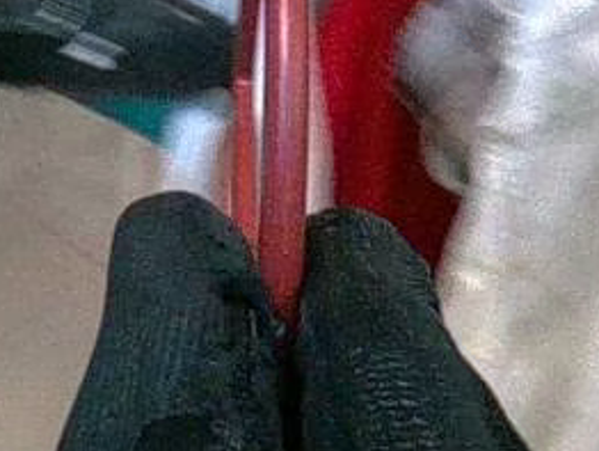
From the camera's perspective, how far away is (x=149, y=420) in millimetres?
64

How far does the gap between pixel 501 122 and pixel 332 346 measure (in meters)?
0.42

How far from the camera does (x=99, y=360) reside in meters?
0.07

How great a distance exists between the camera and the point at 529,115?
1.552ft

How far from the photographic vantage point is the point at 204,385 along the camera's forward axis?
66mm

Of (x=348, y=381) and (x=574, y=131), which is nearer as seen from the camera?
(x=348, y=381)

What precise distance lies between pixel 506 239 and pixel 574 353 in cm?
16.4

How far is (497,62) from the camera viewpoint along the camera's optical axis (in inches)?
19.71

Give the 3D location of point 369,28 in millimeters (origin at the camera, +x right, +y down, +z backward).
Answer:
(39, -114, -541)

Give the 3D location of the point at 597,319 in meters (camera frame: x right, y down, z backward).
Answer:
(0.188, 0.059, -0.633)

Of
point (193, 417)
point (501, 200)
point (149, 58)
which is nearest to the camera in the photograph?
point (193, 417)

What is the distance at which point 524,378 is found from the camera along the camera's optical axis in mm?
568

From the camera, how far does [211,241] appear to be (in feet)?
0.27

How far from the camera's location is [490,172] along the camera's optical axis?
48.2 centimetres

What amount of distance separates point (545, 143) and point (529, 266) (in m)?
0.07

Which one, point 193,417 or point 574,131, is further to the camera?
point 574,131

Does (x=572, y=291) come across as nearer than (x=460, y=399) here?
No

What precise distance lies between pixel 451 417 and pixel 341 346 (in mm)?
10

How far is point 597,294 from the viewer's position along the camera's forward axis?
0.62 meters

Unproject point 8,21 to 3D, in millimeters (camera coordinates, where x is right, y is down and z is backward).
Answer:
(-58, -40, -178)

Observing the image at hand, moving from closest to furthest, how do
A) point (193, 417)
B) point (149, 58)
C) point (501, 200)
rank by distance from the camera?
point (193, 417)
point (149, 58)
point (501, 200)
